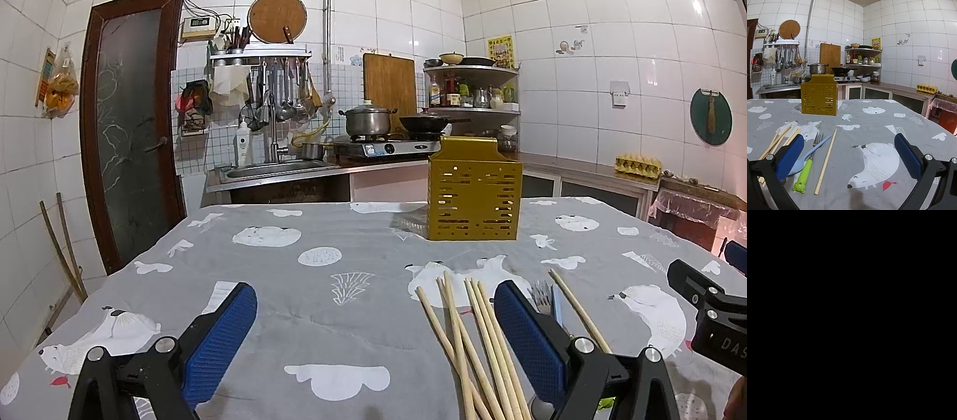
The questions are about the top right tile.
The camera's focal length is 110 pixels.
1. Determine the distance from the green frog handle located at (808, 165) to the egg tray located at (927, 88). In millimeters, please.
1553 millimeters.
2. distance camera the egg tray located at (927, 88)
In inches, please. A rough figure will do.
48 inches.
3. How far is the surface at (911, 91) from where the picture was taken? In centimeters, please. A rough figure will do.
124 centimeters.
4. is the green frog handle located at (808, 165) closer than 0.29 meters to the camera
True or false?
True.
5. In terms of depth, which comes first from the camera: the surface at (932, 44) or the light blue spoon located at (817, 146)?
The light blue spoon located at (817, 146).
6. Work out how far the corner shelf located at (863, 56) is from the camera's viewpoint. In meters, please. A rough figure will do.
2.11 meters.
